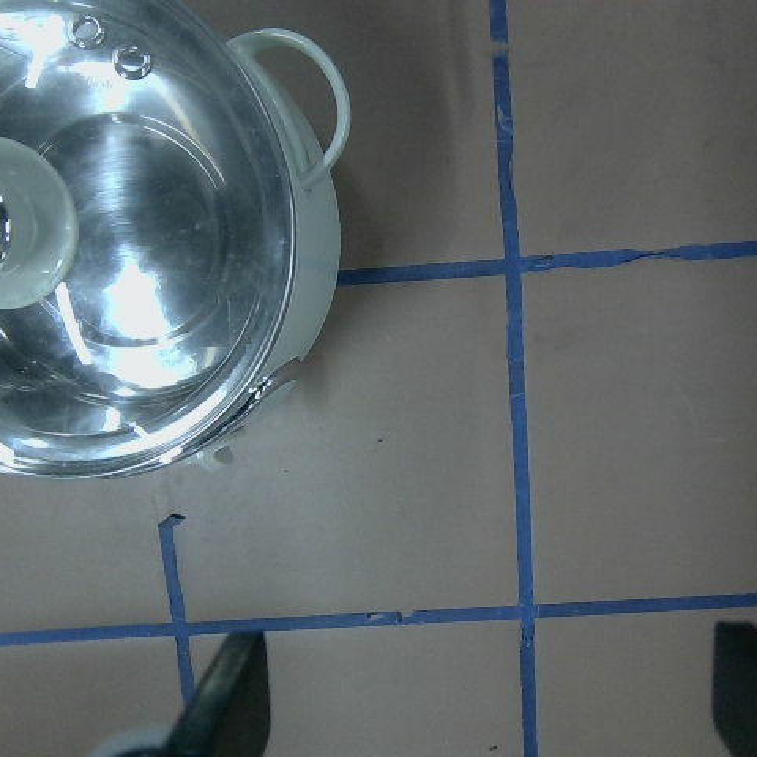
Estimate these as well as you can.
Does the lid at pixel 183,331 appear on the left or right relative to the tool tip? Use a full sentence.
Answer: From the hand's current position, the lid at pixel 183,331 is to the left.
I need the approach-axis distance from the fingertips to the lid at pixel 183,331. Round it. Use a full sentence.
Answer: The approach-axis offset between the TCP and the lid at pixel 183,331 is 25 centimeters.
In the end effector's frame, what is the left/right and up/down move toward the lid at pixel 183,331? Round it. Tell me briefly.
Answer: Move 15 centimeters left and 6 centimeters up.
